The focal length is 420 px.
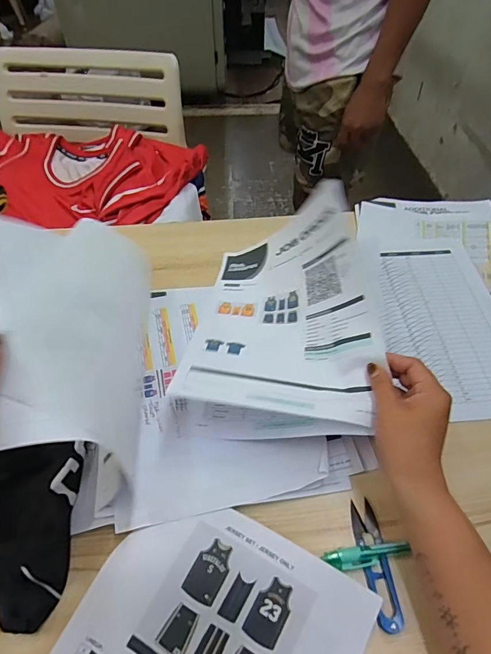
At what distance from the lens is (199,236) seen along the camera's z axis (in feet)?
2.043

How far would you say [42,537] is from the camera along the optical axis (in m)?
0.366

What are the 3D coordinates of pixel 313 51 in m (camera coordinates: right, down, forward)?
(0.147, -0.595, 0.897)

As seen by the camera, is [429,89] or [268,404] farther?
[429,89]

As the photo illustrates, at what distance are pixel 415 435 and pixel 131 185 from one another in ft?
2.310

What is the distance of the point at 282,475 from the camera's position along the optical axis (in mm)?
409

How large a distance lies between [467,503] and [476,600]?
11.0cm

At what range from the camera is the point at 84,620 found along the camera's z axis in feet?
1.112

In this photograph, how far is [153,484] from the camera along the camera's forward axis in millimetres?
400

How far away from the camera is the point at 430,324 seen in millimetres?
521

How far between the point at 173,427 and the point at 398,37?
81.5 cm

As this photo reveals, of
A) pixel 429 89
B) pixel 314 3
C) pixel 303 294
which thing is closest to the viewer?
pixel 303 294

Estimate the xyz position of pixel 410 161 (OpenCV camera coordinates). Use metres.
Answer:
(0.904, -0.907, 2.273)

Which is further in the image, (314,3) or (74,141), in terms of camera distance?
(74,141)

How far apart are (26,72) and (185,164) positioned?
44.6 centimetres

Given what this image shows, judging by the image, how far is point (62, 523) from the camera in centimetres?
37.3

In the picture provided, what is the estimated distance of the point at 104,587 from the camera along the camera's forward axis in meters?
0.349

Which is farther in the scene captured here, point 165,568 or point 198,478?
point 198,478

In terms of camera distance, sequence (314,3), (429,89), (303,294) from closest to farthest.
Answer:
1. (303,294)
2. (314,3)
3. (429,89)

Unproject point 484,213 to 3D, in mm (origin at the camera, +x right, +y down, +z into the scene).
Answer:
(366, -174, 638)

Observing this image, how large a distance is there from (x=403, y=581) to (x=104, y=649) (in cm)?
25.5

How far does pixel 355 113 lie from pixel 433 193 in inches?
56.68

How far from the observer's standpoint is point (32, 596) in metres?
0.345
